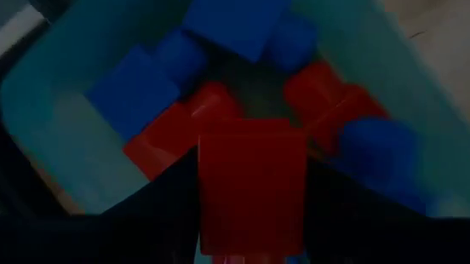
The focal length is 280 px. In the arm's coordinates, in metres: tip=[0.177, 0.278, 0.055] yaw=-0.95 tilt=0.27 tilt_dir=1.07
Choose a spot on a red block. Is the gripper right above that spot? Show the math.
Red block: at (252, 180)
Spot straight below the gripper: (248, 161)
Error right in the image ≈ 0.002 m
Error up in the image ≈ 0.003 m
Image right, in the arm's axes = (cos(yaw), sin(yaw)) = (cos(-0.95), sin(-0.95)) = (0.582, -0.813)
Image up, in the arm's axes = (-sin(yaw), cos(yaw)) = (0.813, 0.582)
Move = error right · image right + error up · image up = 0.002 · (0.582, -0.813) + 0.003 · (0.813, 0.582) = (0.004, 0.000) m
Target = tip + move = (0.177, 0.278) + (0.004, 0.000) = (0.181, 0.278) m
Distance to move = √(0.004² + 0.000²) = 0.004 m
Lined up (within 0.02 m)? 0.004 < 0.02, so yes
